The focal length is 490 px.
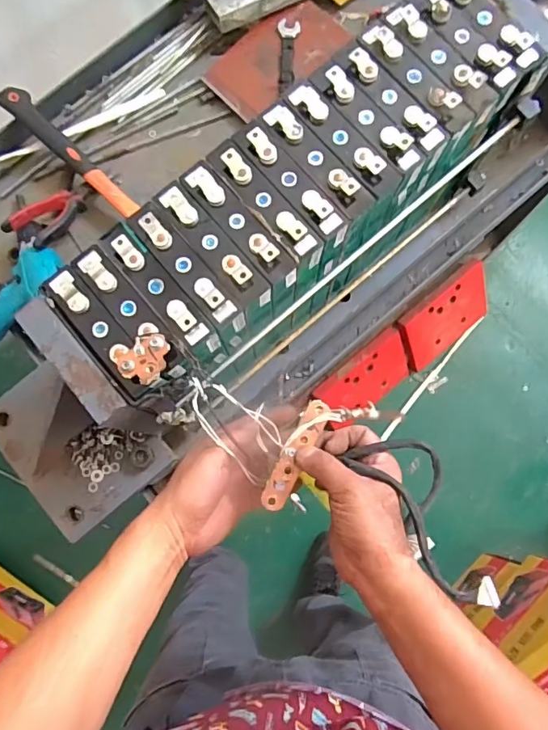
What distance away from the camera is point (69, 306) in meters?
0.428

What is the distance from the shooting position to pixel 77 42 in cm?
122.5

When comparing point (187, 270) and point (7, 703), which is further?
point (187, 270)

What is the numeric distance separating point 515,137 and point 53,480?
755 millimetres

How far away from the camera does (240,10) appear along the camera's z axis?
78.3cm

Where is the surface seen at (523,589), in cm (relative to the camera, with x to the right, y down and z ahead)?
(51.9, 46.9, 100.2)

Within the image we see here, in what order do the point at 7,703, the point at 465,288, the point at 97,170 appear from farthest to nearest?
the point at 465,288
the point at 97,170
the point at 7,703

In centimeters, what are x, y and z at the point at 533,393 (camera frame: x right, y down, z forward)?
(73.4, 8.2, 139.4)

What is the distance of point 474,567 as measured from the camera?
50.21 inches

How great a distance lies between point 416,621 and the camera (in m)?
0.352

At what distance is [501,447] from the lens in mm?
1366

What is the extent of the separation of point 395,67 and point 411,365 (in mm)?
965

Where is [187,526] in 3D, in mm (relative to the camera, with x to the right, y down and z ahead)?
(-75, 139, 413)

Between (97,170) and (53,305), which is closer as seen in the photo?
(53,305)

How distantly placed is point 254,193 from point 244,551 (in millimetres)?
1063

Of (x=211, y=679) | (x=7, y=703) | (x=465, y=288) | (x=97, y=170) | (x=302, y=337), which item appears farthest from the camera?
(x=465, y=288)

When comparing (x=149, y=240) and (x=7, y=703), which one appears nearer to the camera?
(x=7, y=703)

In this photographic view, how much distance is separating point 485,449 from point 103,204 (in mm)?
1161

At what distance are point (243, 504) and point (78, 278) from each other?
10.23 inches

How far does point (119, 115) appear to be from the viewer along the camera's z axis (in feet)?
2.655

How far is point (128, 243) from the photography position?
43.8 centimetres

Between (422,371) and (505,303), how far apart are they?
0.316 metres

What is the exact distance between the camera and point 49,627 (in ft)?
1.089
